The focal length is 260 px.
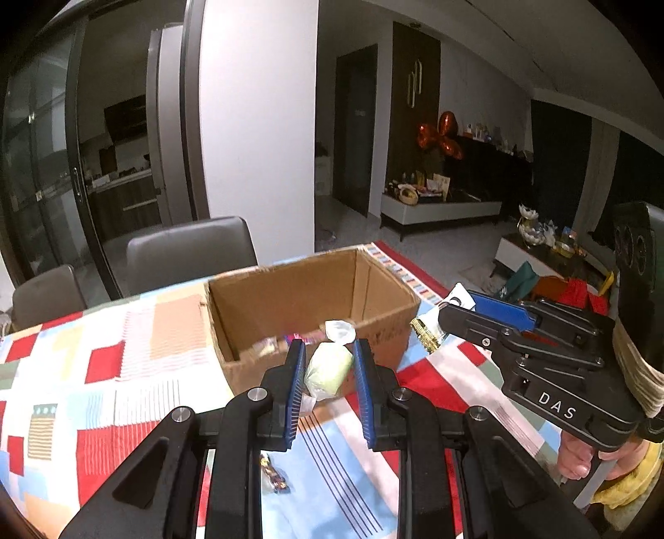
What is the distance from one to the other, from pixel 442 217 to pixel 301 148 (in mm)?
1864

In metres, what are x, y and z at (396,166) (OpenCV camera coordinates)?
(0.689, -1.181, 2.356)

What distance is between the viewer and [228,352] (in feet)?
0.95

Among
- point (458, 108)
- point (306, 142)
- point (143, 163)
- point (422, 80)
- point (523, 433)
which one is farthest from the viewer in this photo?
point (143, 163)

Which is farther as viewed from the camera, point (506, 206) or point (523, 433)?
point (506, 206)

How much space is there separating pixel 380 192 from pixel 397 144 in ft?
1.86

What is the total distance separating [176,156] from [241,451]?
1439mm

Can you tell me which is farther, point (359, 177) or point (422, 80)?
point (359, 177)

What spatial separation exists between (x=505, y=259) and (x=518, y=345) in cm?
210.1

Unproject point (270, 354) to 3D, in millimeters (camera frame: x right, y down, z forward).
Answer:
(-52, 65, 217)

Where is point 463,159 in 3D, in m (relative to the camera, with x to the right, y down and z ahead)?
(1.604, -1.461, 2.492)

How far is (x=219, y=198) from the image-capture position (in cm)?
116.6

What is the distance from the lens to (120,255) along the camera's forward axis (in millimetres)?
2075

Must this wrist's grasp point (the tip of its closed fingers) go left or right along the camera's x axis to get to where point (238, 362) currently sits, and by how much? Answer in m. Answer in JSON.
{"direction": "left", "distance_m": 0.080}

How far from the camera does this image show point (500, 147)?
2.65m

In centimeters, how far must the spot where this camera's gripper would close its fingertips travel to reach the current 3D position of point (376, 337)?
15.6

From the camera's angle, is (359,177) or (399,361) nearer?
(399,361)

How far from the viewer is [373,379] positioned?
8.5cm

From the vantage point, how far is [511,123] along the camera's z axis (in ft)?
8.60

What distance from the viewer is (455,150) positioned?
6.883 ft

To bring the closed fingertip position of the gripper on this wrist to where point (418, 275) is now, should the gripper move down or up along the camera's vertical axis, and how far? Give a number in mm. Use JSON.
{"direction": "up", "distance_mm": 52}

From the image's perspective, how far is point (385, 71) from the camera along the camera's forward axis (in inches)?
72.06

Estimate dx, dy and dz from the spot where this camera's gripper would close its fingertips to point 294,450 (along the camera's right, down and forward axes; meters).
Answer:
(-0.043, 0.178, 0.138)

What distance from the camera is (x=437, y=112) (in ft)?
6.98

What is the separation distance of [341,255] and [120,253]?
9.579ft

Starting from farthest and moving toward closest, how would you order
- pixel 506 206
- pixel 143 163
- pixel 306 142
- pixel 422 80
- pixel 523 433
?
pixel 506 206, pixel 143 163, pixel 422 80, pixel 306 142, pixel 523 433

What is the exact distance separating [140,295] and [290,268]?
1.442 ft
